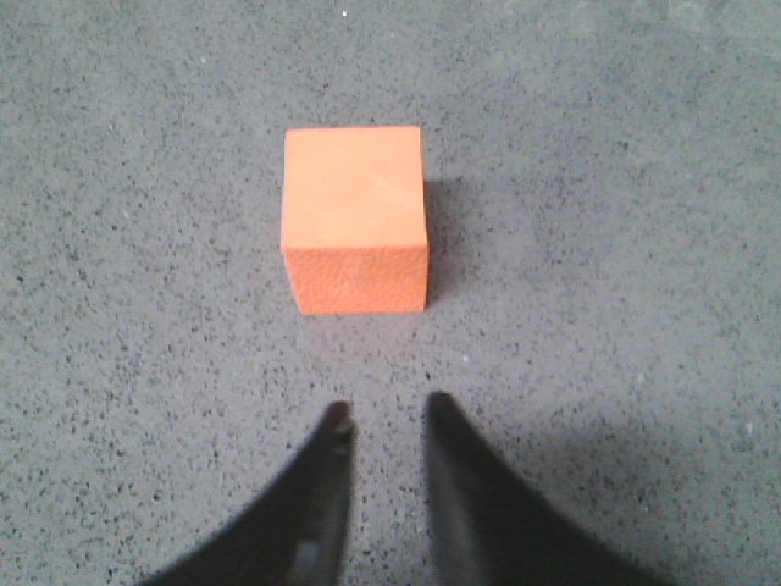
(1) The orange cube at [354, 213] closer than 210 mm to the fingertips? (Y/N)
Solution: Y.
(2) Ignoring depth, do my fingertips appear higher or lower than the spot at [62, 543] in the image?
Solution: Higher.
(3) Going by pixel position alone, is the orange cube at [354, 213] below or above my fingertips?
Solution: Above.
